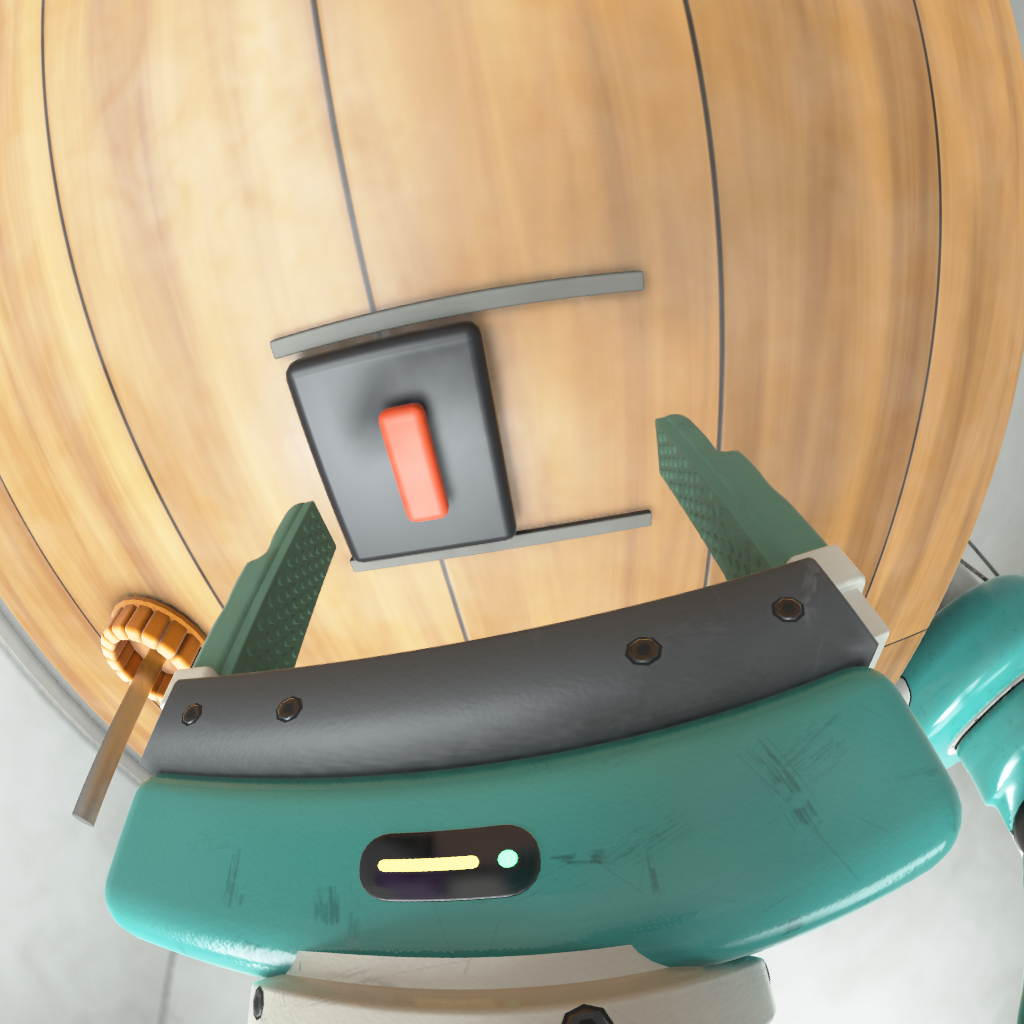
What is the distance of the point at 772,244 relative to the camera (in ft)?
0.533

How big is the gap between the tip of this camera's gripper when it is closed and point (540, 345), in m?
0.069

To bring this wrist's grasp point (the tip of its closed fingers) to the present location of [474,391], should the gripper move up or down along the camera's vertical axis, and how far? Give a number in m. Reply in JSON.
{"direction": "up", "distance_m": 0.037}

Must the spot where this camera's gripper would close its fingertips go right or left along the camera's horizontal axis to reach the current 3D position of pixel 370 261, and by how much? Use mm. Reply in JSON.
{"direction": "left", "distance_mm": 45}

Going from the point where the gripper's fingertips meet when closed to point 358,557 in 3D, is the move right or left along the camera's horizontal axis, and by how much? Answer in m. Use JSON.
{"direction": "left", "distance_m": 0.063}

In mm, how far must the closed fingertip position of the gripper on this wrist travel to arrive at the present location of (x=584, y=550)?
104

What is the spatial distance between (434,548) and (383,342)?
0.094 meters

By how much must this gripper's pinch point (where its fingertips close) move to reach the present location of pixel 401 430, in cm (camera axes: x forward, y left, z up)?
(2.3, 3.2, 2.2)

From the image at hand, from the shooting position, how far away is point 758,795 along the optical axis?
0.125 feet

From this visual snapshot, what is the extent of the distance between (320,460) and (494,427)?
73 mm

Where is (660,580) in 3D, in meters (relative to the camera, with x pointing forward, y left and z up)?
(0.257, -0.081, -0.037)

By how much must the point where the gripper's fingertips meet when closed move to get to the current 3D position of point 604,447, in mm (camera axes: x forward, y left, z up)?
(59, -49, 20)

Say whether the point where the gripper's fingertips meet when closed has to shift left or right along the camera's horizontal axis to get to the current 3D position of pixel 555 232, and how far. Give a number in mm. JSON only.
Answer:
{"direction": "right", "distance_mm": 25}

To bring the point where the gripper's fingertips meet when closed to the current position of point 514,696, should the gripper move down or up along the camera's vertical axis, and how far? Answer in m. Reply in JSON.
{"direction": "down", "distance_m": 0.031}

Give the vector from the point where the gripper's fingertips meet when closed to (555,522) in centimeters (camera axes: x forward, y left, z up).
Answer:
(7.9, -2.9, -1.3)

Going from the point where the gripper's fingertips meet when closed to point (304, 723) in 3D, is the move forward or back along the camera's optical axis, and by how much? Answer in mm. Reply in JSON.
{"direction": "back", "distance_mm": 93}

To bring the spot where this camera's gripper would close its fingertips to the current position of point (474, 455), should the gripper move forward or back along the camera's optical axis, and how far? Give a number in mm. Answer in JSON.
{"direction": "forward", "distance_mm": 42}

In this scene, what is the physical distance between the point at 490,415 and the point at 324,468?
73 mm

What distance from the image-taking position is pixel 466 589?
25.1cm

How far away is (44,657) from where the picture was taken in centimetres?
143.0
